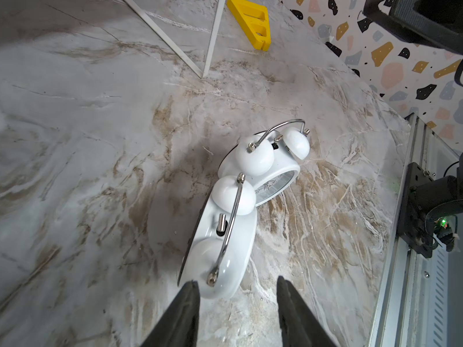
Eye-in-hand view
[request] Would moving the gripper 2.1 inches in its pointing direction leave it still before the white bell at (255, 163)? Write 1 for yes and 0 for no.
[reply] 1
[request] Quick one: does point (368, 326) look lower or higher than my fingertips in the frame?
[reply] lower
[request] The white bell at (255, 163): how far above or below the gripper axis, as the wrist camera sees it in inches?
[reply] 1 up
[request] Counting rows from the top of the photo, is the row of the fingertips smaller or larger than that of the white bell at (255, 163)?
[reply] larger
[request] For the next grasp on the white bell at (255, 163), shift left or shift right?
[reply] right
